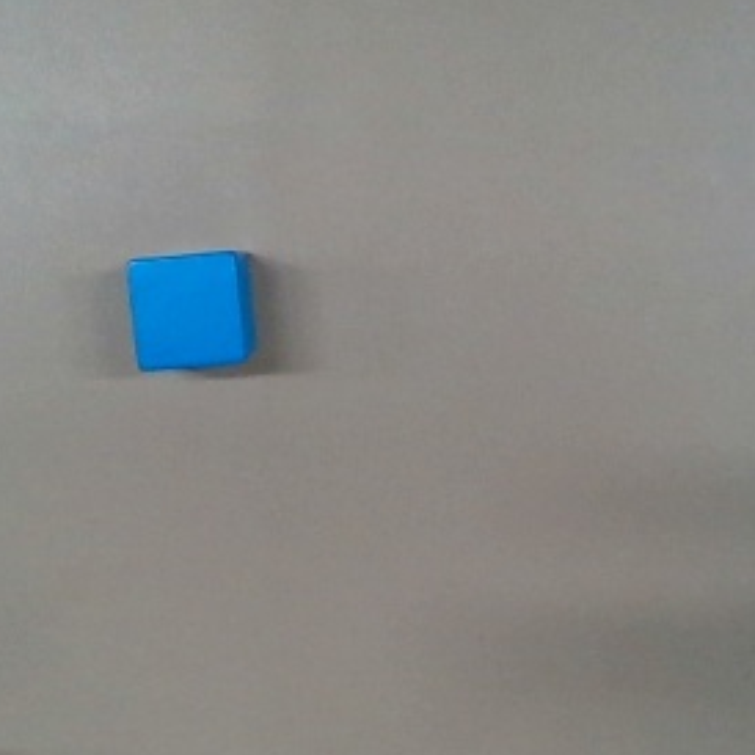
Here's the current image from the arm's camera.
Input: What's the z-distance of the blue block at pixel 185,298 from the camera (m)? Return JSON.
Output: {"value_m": 0.473}
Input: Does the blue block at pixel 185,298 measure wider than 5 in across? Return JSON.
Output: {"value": false}
